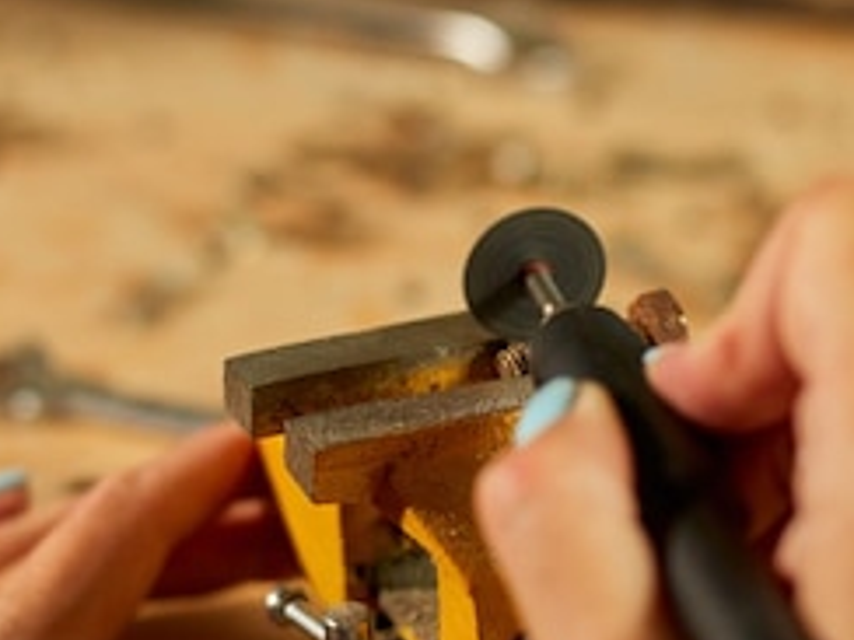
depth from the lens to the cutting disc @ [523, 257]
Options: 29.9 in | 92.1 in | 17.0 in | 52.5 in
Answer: 29.9 in
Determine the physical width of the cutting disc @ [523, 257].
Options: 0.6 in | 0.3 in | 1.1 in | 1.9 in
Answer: 1.1 in
